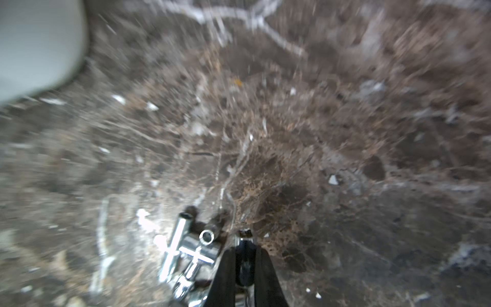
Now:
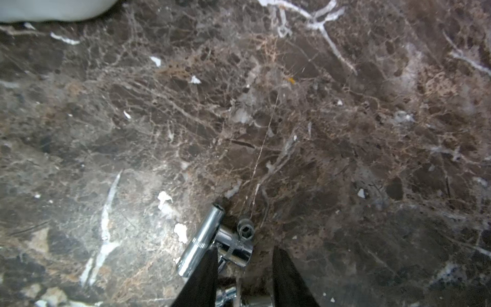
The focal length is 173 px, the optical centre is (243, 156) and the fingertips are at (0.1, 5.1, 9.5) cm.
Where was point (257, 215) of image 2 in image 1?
[225, 218]
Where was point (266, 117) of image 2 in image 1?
[220, 124]
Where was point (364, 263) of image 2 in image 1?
[349, 254]
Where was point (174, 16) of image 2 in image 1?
[127, 56]
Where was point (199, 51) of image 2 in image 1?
[151, 80]
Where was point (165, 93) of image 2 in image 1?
[130, 124]
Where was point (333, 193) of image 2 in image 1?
[300, 185]
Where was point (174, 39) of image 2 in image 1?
[129, 75]
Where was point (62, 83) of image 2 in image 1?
[54, 135]
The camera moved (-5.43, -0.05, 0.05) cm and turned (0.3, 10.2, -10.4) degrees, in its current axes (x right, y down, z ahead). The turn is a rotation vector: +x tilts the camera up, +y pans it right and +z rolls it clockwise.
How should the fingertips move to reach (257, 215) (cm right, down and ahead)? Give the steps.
In image 1: (225, 218)
Lens distortion: small
With the camera's turn undone = (225, 218) rotated by (-0.3, -10.2, 10.4) degrees = (181, 214)
Parallax in x = 181 - 257 = -76 px
Pixels from centre = 181 - 243 = -62 px
Depth = (focal length * move right - pixels from centre * move ahead) / parallax = (173 * (-5.43) - (-62) * 0.05) / (-76) = (-939.39 - (-3.1)) / (-76) = -936.29 / (-76) = 12.3 cm
Right of the camera: about 1.0 cm
Down from the camera: about 3.9 cm
Offset = (right, down, depth) - fingertips = (1.0, 3.9, 12.3) - (0.1, 5.1, 9.5) = (0.9, -1.2, 2.8) cm
Between the fingers? no
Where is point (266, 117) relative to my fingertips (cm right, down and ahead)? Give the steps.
In image 1: (220, 124)
Lens distortion: small
With the camera's turn undone = (220, 124) rotated by (-0.3, -10.2, 10.4) degrees = (194, 117)
Parallax in x = 194 - 266 = -72 px
Pixels from centre = 194 - 243 = -49 px
Depth = (focal length * move right - pixels from centre * move ahead) / parallax = (173 * (-5.43) - (-49) * 0.05) / (-72) = (-939.39 - (-2.45)) / (-72) = -936.94 / (-72) = 13.0 cm
Right of the camera = (x - centre x) * depth / focal length = (266 - 243) * 13.0 / 173 = 1.7 cm
Down from the camera = (y - centre y) * depth / focal length = (117 - 156) * 13.0 / 173 = -2.9 cm
Offset = (right, down, depth) - fingertips = (1.7, -2.9, 13.0) - (0.1, 5.1, 9.5) = (1.6, -8.0, 3.5) cm
Between the fingers? no
